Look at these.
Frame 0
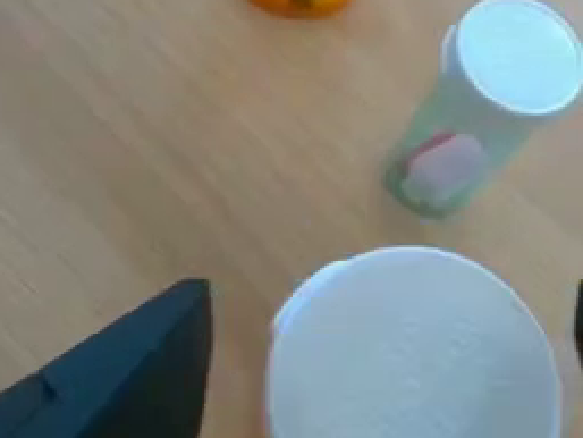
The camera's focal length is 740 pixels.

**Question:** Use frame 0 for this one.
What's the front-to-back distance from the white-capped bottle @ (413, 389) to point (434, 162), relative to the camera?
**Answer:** 0.059 meters

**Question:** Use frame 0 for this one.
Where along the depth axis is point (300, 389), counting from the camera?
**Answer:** 0.106 meters

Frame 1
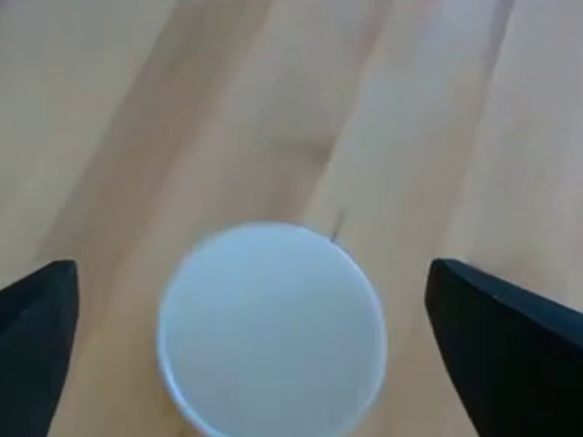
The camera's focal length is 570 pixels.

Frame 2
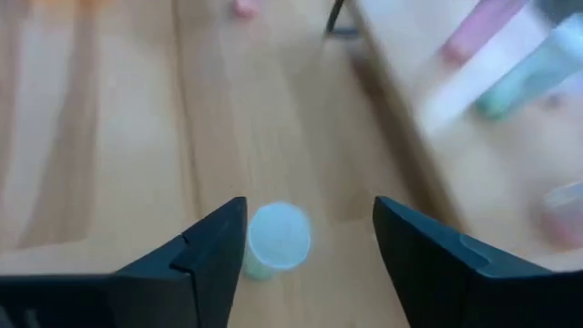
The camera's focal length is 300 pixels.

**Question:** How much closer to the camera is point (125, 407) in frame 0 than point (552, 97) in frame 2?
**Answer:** 0.141 meters

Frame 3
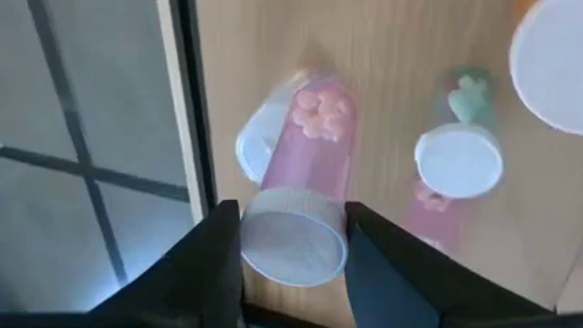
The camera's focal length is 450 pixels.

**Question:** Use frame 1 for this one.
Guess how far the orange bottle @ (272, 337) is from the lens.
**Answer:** 0.108 meters

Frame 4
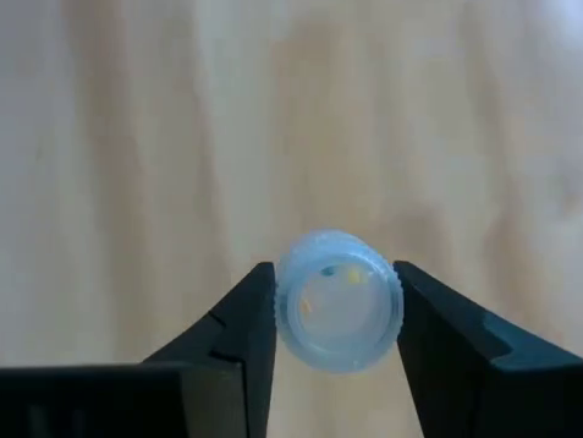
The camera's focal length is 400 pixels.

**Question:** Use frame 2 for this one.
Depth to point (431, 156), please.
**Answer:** 0.170 meters

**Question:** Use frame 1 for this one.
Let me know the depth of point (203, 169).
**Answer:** 0.191 meters

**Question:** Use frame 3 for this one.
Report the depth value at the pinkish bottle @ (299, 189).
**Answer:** 0.107 meters

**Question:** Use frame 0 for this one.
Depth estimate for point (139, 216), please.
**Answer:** 0.177 meters

